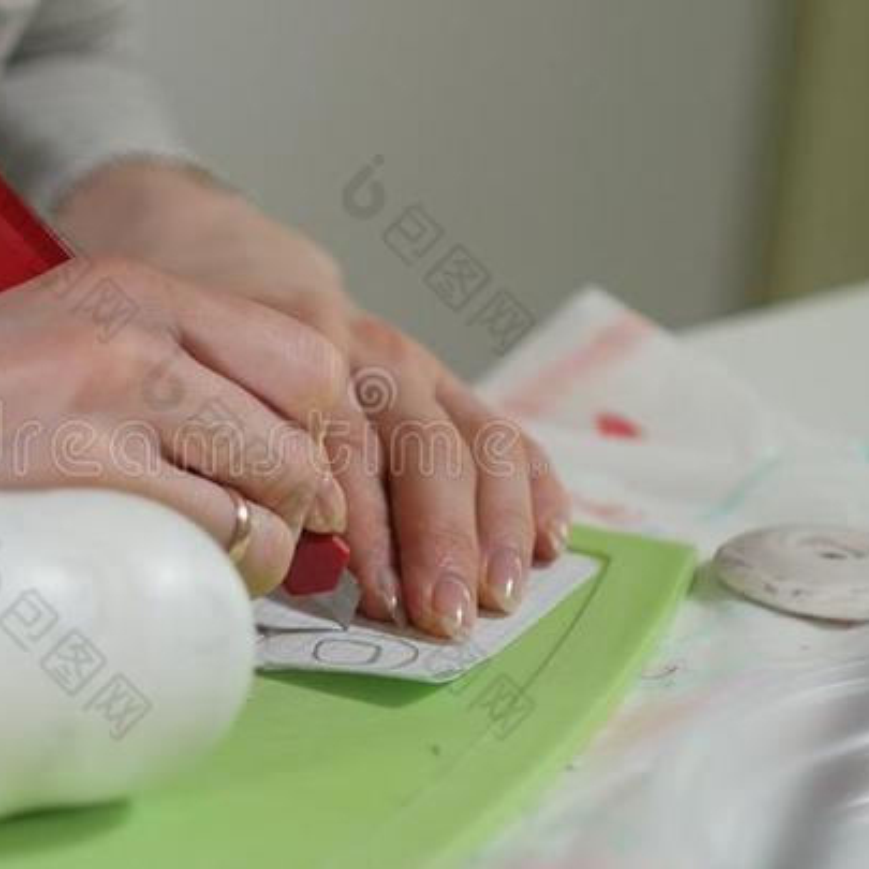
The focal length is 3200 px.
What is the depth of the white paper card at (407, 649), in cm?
66.2
